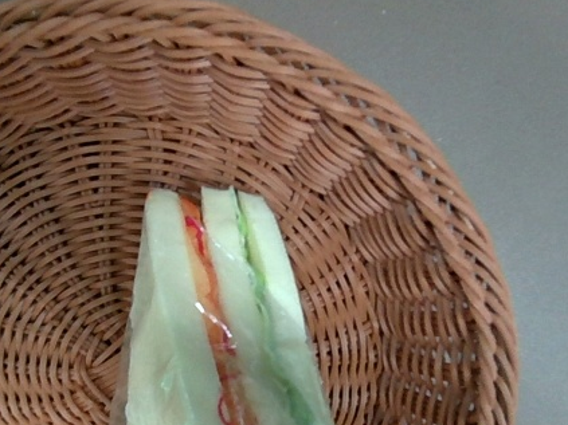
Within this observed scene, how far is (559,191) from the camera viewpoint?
24.9 centimetres

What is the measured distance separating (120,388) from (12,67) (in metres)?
0.13

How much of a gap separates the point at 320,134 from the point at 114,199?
0.292ft

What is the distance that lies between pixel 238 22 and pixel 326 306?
0.391ft

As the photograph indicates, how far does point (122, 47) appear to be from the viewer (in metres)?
0.17

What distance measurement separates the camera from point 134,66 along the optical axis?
181 millimetres

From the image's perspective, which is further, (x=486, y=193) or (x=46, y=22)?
(x=486, y=193)

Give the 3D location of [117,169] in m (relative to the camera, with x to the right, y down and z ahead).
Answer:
(-0.068, -0.017, 0.208)

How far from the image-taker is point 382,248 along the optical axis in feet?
0.70

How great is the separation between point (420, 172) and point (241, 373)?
9.2cm

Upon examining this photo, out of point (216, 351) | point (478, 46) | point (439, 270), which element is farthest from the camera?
point (478, 46)

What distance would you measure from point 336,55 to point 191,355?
0.14 metres

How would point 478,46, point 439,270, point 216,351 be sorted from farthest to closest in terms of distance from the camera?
point 478,46 > point 439,270 > point 216,351

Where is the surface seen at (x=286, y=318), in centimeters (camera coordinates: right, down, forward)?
(0.1, 3.5, 17.1)

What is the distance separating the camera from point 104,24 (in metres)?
0.16

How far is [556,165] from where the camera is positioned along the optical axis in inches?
9.74

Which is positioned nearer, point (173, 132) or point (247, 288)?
point (247, 288)

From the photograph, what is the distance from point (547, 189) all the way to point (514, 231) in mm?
24

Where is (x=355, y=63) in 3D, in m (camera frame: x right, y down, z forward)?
(0.030, -0.064, 0.230)

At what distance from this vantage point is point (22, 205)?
0.20 metres

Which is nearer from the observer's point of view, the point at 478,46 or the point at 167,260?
the point at 167,260

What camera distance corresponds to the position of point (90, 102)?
0.651ft

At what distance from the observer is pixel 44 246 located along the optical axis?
0.685 feet
